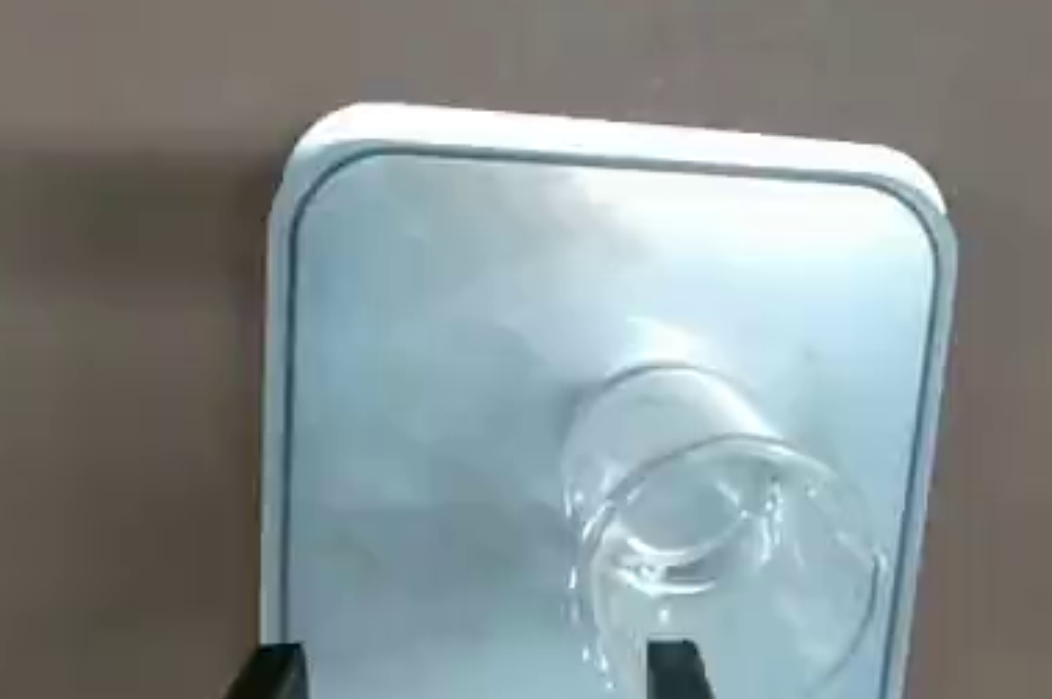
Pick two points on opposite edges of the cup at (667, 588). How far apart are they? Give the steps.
Real span ≈ 6.6 cm
Edges: (600, 668), (788, 445)
Span in pixels = √((788 − 600)² + (668 − 445)²) = 292 px
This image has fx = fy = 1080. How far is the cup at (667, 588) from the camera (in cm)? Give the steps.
Depth = focal length × real span / span in pixels = 1080 × 6.6 / 292 = 24.4 cm
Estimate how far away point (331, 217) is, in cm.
21.7
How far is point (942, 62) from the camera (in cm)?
25.2
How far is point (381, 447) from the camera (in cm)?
22.6
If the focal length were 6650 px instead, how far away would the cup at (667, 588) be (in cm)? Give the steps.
Depth = focal length × real span / span in pixels = 6650 × 6.6 / 292 = 150.3 cm
